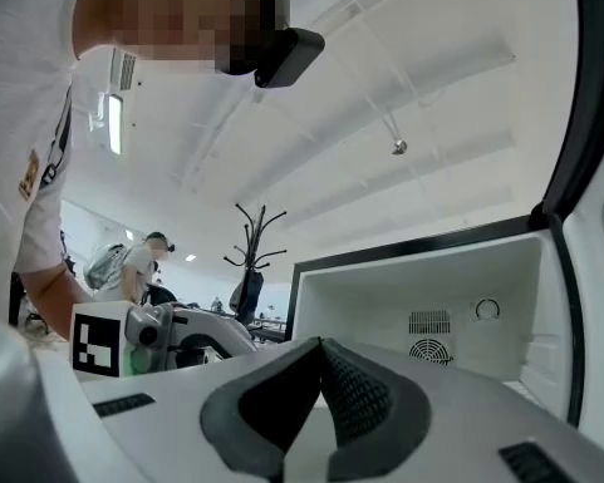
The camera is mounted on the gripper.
**Question:** Checking: how far is pixel (482, 187) from my camera right now? [m] No need to be exact. Leave out the unit.
**Answer:** 2.9

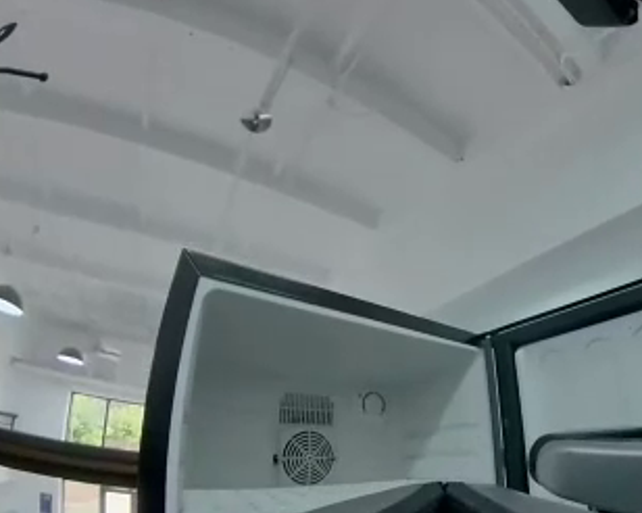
**Question:** Checking: how far is the open fridge at (322, 409) from my camera right now? [m] No need to be exact. Leave out the unit.
**Answer:** 0.5

